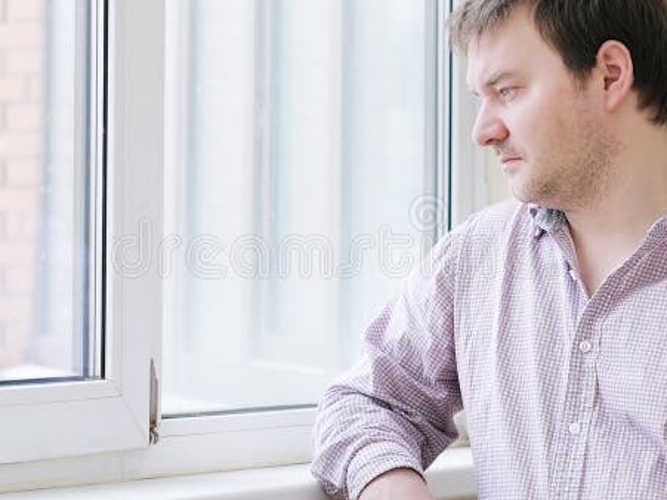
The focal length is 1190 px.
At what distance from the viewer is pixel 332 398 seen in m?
1.51

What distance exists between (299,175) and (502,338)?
0.52 meters

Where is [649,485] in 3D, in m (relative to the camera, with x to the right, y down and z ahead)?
(0.34, 0.25, 1.28)

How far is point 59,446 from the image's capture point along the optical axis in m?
1.46

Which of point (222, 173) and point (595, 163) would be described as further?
point (222, 173)

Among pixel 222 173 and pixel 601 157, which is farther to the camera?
pixel 222 173

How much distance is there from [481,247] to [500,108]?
0.19 metres

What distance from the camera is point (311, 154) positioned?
185 centimetres

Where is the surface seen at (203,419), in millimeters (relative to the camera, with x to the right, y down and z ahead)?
(-176, 229, 1616)

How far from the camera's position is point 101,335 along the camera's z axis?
1.54 metres

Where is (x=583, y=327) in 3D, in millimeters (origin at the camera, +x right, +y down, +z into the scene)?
(282, 88, 1349)

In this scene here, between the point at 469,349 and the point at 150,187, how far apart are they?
46 cm

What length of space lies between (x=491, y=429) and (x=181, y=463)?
43cm

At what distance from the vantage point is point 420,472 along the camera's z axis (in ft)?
4.63

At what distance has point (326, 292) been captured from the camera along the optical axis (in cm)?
187

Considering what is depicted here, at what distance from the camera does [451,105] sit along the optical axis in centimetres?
200

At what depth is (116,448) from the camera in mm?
1497

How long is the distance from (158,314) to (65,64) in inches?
13.5

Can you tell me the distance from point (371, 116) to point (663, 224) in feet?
2.33

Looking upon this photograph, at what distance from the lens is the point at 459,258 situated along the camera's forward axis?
4.98 feet
